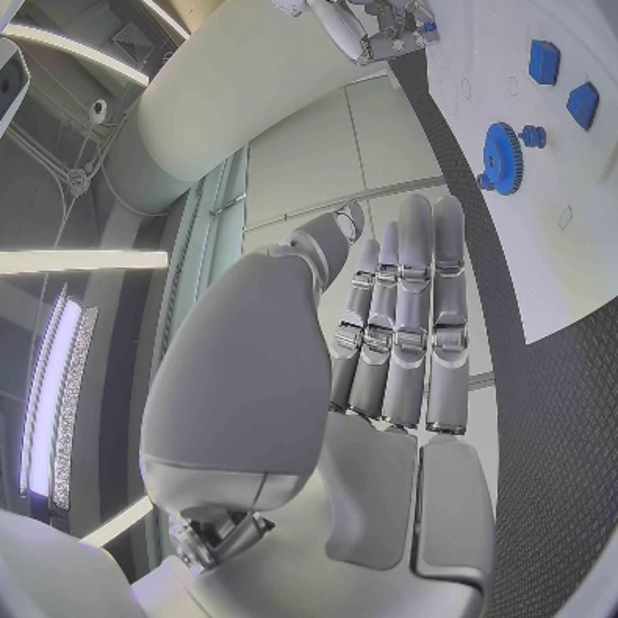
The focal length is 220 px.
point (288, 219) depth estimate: 127.6cm
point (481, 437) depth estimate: 70.4cm
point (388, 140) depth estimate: 112.4cm
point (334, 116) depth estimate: 130.2cm
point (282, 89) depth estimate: 100.3cm
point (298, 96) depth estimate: 105.1cm
